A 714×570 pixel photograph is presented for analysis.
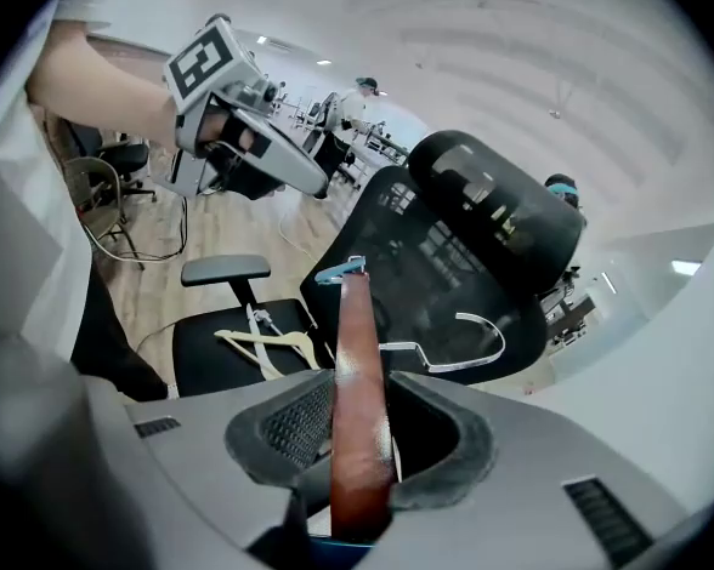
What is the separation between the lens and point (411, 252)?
0.390 m

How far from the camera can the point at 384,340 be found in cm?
43.2

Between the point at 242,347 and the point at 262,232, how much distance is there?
124.3 centimetres

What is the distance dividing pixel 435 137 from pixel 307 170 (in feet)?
1.011

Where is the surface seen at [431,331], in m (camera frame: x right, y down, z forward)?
(0.154, 0.098, 0.362)

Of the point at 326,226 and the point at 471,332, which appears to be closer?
the point at 471,332

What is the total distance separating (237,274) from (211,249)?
3.195 feet

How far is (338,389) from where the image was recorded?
0.332ft

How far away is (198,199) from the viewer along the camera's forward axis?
50.20 inches

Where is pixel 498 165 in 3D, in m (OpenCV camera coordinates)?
(0.250, -0.212, 0.243)

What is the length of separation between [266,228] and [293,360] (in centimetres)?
134.2

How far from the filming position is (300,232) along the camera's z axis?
1.686 m

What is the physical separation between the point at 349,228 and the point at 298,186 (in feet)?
1.101

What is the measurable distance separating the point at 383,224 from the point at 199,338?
23.74 inches

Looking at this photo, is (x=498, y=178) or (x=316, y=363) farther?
(x=316, y=363)

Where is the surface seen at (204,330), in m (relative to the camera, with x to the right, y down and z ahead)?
(-0.455, 0.138, 0.458)

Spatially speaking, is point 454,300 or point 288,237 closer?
point 454,300

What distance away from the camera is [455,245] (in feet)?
1.079

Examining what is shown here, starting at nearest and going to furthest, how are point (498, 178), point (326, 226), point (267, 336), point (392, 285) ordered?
point (498, 178), point (392, 285), point (267, 336), point (326, 226)

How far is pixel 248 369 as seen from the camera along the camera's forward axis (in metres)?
0.466

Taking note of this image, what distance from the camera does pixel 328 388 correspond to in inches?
3.73

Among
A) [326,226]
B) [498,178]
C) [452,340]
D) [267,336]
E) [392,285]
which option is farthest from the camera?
[326,226]

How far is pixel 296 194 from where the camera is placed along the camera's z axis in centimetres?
210.8
